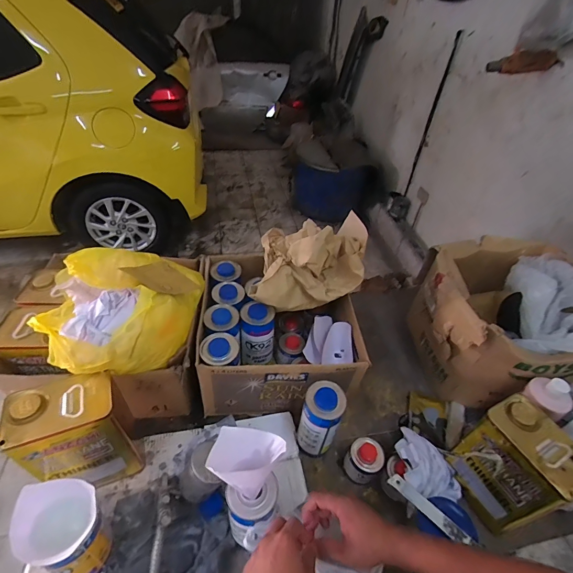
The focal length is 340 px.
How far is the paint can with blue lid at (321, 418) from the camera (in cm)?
73.8
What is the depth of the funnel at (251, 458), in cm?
55.3
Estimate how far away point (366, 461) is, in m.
0.72
